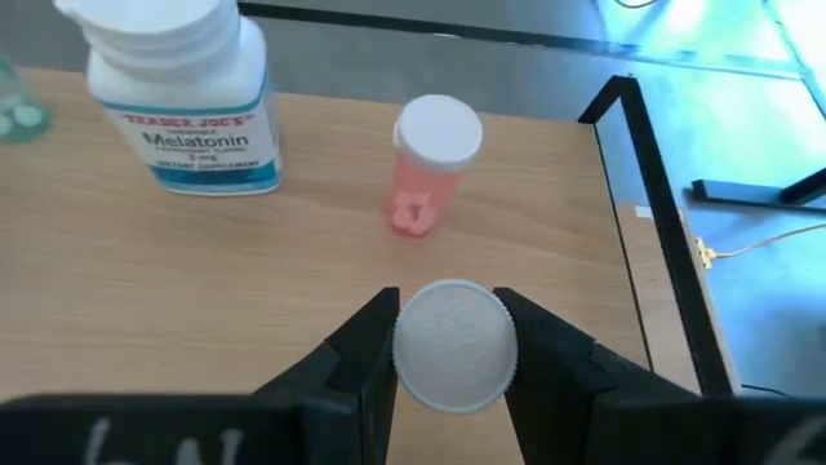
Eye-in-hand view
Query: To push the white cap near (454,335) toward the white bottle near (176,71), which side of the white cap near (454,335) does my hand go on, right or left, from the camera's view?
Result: Right
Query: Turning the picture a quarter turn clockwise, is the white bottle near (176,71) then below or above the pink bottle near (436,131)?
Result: Above
